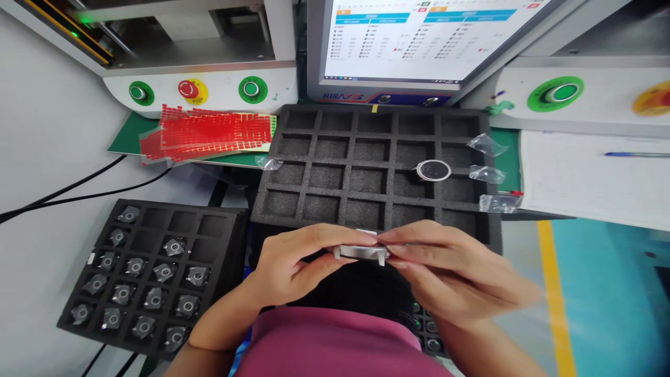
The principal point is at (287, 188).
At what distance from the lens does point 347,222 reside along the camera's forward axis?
0.908 ft

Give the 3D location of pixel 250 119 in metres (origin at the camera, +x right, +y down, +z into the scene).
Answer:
(-0.077, -0.189, 0.344)

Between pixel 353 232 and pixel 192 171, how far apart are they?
80.8 centimetres

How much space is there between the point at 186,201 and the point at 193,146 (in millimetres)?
561

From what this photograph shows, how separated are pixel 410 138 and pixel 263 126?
0.888 feet

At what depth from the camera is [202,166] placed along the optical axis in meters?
0.648

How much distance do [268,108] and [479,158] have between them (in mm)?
395

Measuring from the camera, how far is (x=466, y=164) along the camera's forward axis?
0.280 metres

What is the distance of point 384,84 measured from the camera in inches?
11.52

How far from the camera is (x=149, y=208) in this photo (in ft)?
1.305

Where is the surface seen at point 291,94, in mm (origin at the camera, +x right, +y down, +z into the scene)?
(6, -250, 335)

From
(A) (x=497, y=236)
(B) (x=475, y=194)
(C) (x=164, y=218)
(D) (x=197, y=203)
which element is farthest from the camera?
(D) (x=197, y=203)

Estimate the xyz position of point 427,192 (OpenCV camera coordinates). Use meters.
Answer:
(0.226, 0.007, 0.273)

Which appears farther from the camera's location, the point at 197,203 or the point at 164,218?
the point at 197,203

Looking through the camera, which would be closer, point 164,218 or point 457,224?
point 457,224

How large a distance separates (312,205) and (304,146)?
14.9 cm

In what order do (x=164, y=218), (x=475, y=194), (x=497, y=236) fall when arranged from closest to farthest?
1. (x=497, y=236)
2. (x=475, y=194)
3. (x=164, y=218)

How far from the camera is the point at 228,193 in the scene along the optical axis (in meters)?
1.026

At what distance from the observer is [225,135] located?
1.116ft

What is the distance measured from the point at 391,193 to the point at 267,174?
0.205 metres

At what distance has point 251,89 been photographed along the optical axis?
31.6 cm

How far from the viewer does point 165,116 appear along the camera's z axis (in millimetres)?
366
